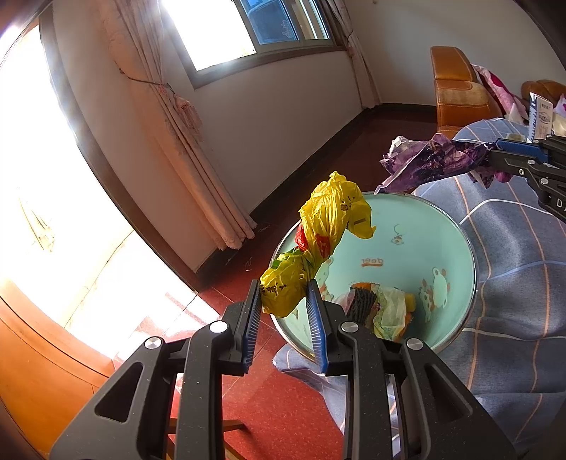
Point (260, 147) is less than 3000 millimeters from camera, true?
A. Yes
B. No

A. Yes

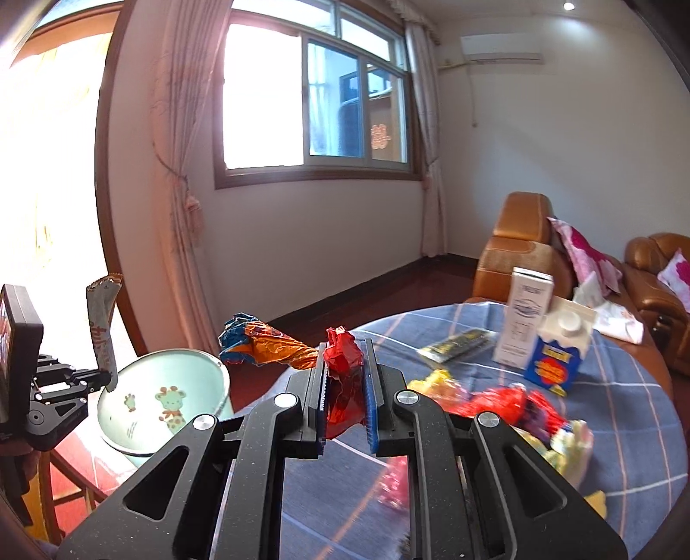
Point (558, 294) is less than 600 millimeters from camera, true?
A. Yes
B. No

B. No

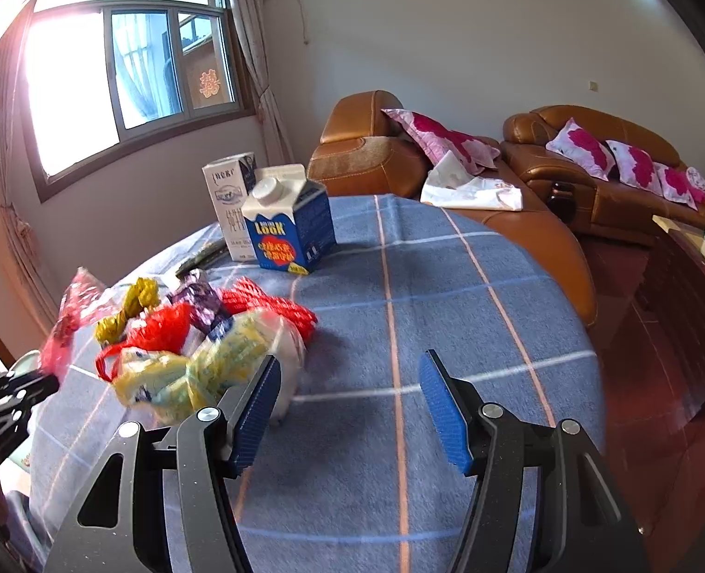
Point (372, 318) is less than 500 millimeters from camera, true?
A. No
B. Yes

B. Yes

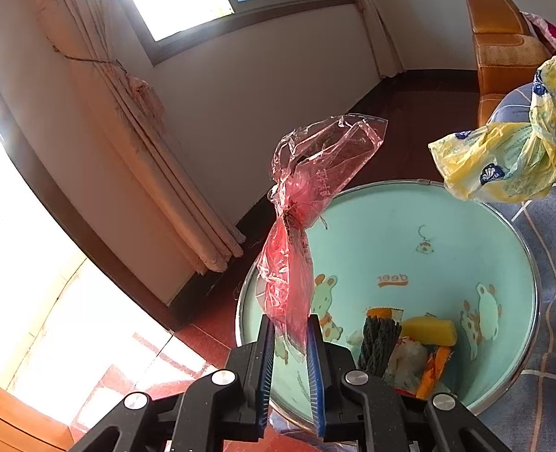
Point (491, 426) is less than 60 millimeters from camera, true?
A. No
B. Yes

A. No

